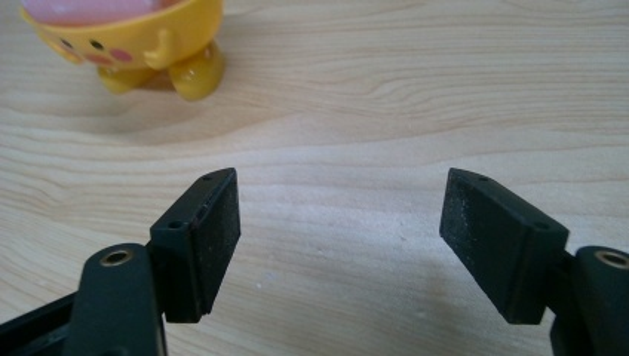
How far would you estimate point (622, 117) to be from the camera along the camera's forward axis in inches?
5.38

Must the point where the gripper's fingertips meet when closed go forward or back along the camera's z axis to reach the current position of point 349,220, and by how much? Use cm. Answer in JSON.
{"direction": "forward", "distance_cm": 2.4}

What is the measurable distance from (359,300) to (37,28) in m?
0.205

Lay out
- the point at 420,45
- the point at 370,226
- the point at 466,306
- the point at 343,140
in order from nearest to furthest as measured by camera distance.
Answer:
the point at 466,306 → the point at 370,226 → the point at 343,140 → the point at 420,45

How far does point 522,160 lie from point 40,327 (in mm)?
161

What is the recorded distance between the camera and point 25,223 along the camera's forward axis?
0.170 meters

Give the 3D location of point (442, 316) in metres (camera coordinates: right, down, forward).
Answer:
(0.045, 0.048, 0.111)

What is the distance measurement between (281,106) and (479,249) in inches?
5.00

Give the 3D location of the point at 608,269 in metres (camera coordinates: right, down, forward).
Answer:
(0.055, 0.017, 0.060)

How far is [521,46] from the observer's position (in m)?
0.168

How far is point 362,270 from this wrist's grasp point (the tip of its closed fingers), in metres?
0.033

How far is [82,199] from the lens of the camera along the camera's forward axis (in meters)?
0.171

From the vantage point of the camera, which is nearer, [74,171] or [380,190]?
[380,190]

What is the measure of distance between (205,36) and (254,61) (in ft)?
0.135

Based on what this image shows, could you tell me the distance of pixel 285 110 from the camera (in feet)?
0.577

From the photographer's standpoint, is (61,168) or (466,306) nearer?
(466,306)

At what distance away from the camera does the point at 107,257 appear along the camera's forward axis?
0.215 ft

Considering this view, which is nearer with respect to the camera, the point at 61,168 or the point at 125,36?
the point at 125,36

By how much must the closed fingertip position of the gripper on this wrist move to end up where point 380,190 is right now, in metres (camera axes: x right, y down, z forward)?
(0.020, -0.001, 0.028)

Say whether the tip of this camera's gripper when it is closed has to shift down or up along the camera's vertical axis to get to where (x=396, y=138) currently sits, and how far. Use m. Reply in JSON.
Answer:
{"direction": "up", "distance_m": 0.025}

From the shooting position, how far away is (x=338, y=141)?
6.21 inches

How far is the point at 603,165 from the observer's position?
12.8 centimetres

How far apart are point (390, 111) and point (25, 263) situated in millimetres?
194

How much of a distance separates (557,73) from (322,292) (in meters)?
0.152

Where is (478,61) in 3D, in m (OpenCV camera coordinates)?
(0.086, -0.061, 0.168)

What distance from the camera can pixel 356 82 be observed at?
17.7 cm

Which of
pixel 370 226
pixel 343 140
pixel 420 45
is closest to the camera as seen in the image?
pixel 370 226
